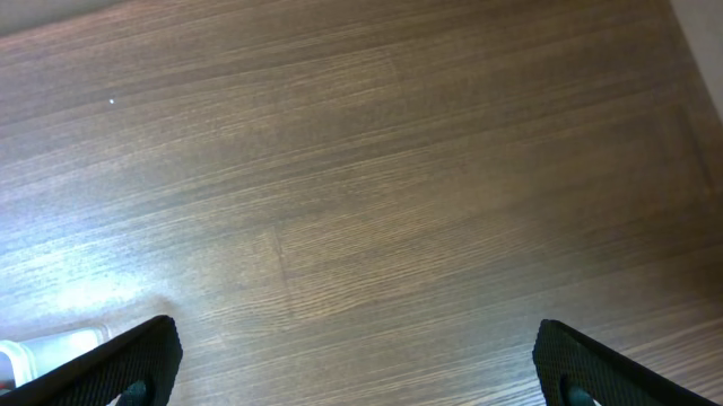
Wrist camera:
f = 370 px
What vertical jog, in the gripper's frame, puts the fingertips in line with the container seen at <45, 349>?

down by 21.1 cm

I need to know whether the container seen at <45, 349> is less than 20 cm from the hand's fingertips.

no

